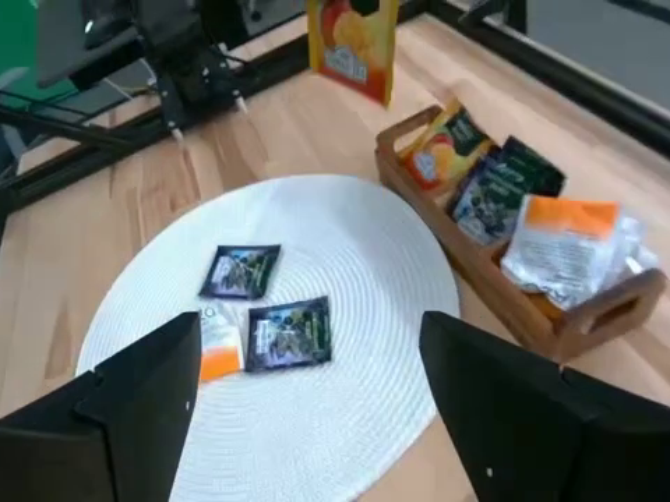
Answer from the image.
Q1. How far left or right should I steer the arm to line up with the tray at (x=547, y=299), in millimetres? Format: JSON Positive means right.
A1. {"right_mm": 170}

